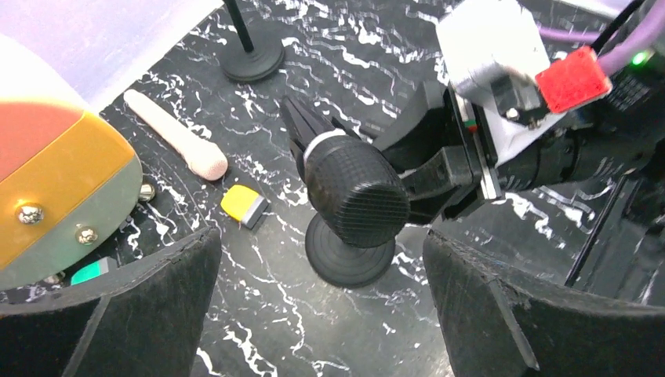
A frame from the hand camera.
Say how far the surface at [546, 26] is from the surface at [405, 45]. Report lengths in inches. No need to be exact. Taking depth into account, the surface at [546, 26] and the surface at [405, 45] are 9 inches apart.
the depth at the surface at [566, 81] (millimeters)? The surface at [566, 81] appears at a camera distance of 124 millimeters.
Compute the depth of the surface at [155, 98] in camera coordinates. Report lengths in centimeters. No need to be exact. Measured from the camera, the surface at [155, 98] is 57 centimeters away.
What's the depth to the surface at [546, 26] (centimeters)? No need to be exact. The surface at [546, 26] appears at a camera distance of 54 centimeters.
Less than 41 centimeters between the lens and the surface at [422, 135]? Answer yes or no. yes
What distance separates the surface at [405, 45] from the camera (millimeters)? From the viewpoint of this photo, the surface at [405, 45] is 554 millimeters away.
